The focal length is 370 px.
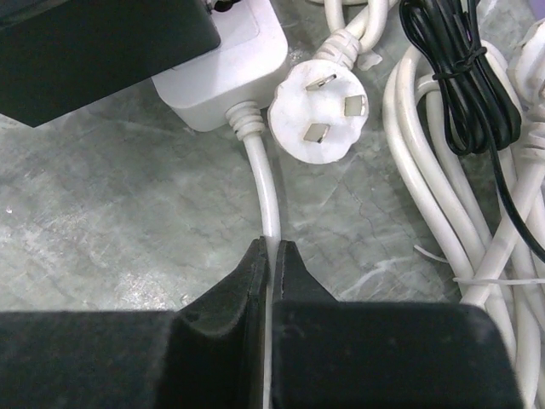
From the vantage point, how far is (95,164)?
16.1cm

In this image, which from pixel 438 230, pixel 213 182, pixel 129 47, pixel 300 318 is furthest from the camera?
pixel 213 182

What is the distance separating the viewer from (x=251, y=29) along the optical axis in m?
0.129

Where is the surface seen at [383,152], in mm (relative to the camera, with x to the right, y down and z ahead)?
(47, -22, 154)

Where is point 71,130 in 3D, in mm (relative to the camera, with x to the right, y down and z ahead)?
(-86, -32, 162)

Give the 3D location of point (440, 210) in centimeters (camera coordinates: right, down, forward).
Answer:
(6.4, 0.2, 13.8)

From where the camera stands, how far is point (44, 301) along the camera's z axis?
0.159 m

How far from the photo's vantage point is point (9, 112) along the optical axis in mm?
120

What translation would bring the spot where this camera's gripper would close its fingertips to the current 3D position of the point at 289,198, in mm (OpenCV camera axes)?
(5, -20, 6)

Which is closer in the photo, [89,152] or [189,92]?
[189,92]

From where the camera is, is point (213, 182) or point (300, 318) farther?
point (213, 182)

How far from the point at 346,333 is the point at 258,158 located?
11.6 centimetres

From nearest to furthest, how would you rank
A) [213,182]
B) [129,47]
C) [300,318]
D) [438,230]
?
[300,318] < [129,47] < [438,230] < [213,182]

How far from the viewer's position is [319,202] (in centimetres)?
15.5

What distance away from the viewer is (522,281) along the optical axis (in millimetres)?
118

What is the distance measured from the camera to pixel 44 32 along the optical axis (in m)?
0.094

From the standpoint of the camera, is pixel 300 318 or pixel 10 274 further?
pixel 10 274

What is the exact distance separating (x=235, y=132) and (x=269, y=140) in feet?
0.049

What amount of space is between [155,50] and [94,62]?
1.8 centimetres

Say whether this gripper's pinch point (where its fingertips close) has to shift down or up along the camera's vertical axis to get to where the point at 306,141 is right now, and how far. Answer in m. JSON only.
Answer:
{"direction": "up", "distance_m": 0.040}

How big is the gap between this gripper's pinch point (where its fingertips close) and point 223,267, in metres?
0.024

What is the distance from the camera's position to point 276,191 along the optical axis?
0.147 m

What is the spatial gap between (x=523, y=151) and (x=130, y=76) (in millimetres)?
134

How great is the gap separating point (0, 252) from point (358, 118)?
0.157 m

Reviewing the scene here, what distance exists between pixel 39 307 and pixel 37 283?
0.033 ft

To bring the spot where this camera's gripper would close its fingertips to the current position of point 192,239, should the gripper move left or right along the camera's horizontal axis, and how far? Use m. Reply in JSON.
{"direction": "left", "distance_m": 0.035}

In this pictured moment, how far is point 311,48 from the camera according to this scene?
158 mm
